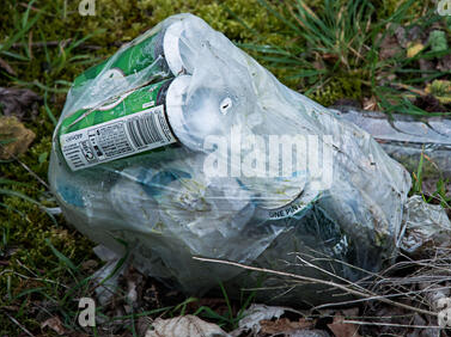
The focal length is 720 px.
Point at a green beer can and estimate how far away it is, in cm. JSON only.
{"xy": [120, 126], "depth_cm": 68.3}
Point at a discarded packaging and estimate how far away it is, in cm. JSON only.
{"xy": [221, 172], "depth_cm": 69.0}
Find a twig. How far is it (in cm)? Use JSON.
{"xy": [351, 290], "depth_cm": 69.3}
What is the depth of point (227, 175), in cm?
69.0
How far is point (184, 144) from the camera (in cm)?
67.7
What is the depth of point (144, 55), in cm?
73.3
